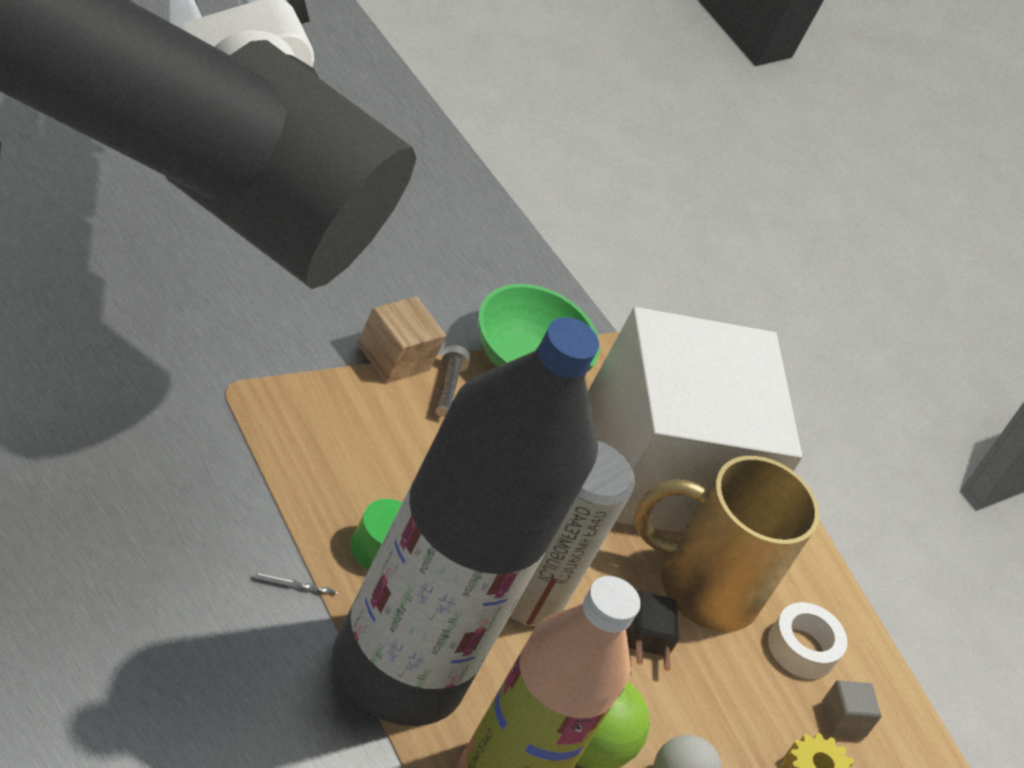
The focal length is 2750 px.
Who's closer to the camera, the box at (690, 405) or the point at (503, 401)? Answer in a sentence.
Between the box at (690, 405) and the point at (503, 401), the lens is nearest to the point at (503, 401).

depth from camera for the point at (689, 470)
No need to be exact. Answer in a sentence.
The point at (689, 470) has a depth from the camera of 183 centimeters.

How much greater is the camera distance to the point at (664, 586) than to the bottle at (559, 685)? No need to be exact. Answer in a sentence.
Depth-wise, the point at (664, 586) exceeds the bottle at (559, 685) by 26 centimeters.

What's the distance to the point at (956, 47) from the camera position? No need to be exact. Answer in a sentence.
The camera is separated from the point at (956, 47) by 398 centimeters.

